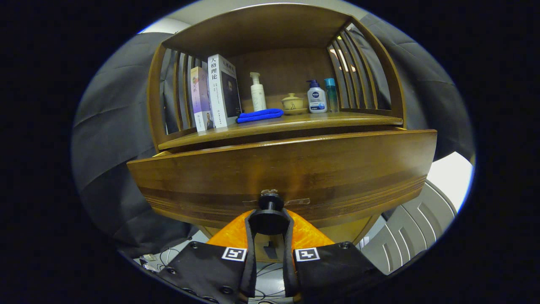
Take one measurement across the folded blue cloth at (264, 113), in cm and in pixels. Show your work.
Real span: about 13.2 cm
Edge pixels: (237, 118), (283, 111)
Span in pixels = sqrt((283 - 237)^2 + (118 - 111)^2) = 47 px
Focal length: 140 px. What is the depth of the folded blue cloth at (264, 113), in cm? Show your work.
Distance = focal length * real span / span in pixels = 140 * 13.2 / 47 = 39.3 cm
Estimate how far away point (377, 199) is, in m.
0.13
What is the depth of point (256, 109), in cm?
42.3
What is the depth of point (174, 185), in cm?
14.9
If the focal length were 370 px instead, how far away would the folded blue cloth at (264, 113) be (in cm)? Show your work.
Distance = focal length * real span / span in pixels = 370 * 13.2 / 47 = 103.9 cm
